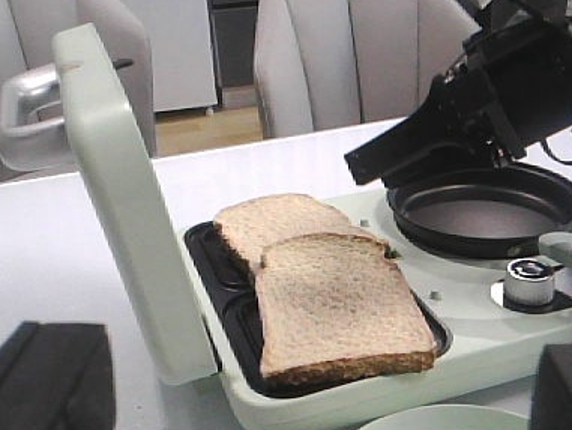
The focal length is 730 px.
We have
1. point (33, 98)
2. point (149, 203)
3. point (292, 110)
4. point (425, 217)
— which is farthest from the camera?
point (292, 110)

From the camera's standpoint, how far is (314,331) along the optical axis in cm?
45.7

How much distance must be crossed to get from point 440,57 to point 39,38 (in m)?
0.885

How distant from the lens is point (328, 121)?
4.868ft

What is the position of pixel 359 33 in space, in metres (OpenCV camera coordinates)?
(0.148, -0.364, 1.477)

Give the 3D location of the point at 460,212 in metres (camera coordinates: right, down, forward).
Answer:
(0.153, -0.002, 0.638)

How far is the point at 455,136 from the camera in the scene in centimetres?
41.9

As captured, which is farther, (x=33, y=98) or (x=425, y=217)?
(x=425, y=217)

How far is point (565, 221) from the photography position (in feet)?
1.937

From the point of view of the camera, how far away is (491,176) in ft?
2.223

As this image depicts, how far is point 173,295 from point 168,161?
0.581 metres

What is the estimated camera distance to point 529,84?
397 millimetres

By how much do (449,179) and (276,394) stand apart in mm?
322

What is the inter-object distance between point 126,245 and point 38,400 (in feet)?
0.853

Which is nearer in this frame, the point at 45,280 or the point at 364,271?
the point at 364,271

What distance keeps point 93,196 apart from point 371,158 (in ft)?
0.562

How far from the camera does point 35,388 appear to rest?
0.098m

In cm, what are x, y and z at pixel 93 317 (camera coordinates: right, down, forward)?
(-16.0, 8.6, 62.6)

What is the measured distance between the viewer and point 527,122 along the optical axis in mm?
404

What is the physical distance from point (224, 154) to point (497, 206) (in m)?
0.407

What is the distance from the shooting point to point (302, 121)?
143.0 centimetres

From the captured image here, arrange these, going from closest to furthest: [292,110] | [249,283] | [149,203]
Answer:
[149,203] → [249,283] → [292,110]

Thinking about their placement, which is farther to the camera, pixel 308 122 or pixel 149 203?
pixel 308 122
